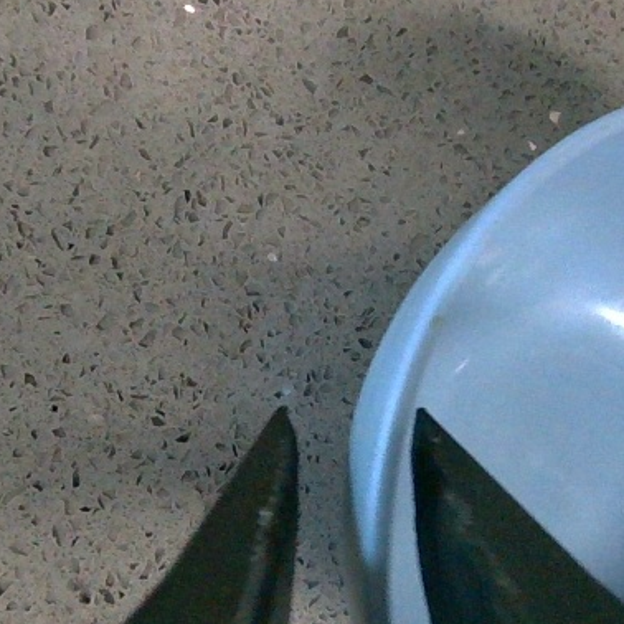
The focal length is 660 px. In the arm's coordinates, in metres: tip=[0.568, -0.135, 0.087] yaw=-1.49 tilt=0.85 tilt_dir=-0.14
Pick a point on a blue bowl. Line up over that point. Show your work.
Blue bowl: at (608, 332)
Where the gripper would land: (341, 430)
Error right in the picture ≈ 0.071 m
Error up in the picture ≈ 0.026 m
Picture right, in the arm's axes = (cos(yaw), sin(yaw)) = (cos(-1.49), sin(-1.49)) = (0.081, -0.997)
Picture up, in the arm's axes = (-sin(yaw), cos(yaw)) = (0.997, 0.081)
Move = error right · picture right + error up · picture up = 0.071 · (0.081, -0.997) + 0.026 · (0.997, 0.081) = (0.032, -0.069) m
Goal = tip + move = (0.568, -0.135) + (0.032, -0.069) = (0.600, -0.204) m
Distance to move = √(0.032² + (-0.069)²) = 0.076 m
Lined up already (within 0.02 m)? 0.076 ≥ 0.02, so no
